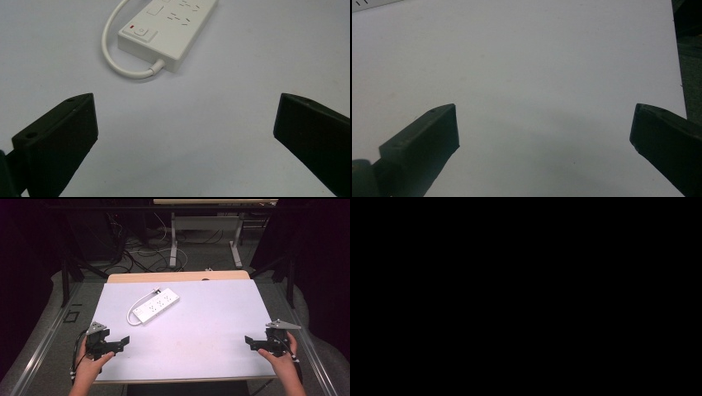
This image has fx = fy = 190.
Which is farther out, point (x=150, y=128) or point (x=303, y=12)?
point (x=303, y=12)
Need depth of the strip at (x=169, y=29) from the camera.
25.6 cm
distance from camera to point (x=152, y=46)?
23.2 cm
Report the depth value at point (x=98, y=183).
16.0 cm
